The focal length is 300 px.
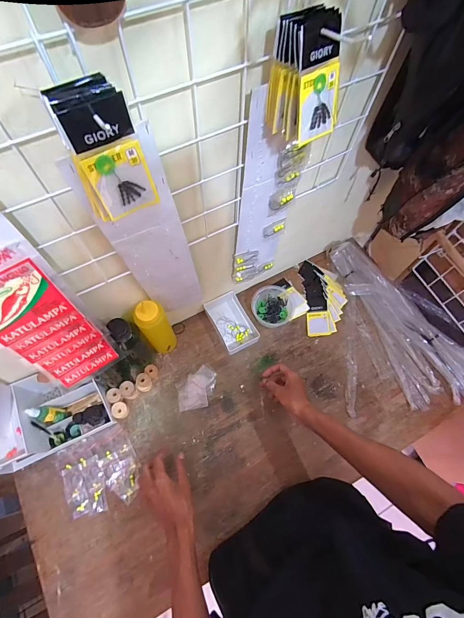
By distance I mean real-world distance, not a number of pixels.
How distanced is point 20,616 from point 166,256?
4.656ft

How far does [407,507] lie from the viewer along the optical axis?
407mm

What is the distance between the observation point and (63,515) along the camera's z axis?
1.872 ft

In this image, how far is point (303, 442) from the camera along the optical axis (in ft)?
2.104

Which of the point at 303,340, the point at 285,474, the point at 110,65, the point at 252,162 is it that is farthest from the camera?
the point at 303,340

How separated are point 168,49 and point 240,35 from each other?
7.4 centimetres

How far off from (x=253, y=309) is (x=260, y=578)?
0.485 m

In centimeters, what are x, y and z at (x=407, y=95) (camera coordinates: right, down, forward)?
(22.4, -27.2, 40.7)

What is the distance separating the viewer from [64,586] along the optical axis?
1.728ft

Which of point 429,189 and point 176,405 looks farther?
point 176,405

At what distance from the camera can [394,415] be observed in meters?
0.672

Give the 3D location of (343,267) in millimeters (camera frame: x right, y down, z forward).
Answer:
(288, -104, 798)

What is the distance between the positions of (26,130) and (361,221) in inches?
31.35

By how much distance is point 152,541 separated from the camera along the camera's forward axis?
0.567 m

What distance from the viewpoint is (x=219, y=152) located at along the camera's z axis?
394 millimetres

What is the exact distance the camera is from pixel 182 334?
29.17 inches

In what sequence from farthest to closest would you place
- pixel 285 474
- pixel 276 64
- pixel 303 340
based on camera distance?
pixel 303 340 → pixel 285 474 → pixel 276 64

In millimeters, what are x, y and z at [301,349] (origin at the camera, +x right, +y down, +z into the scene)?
(166, 100, 731)

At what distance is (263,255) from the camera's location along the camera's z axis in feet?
2.086

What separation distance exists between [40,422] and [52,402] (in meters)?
0.043

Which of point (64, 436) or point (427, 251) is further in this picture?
point (427, 251)

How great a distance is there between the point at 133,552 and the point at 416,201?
82.7 centimetres

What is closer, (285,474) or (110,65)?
(110,65)
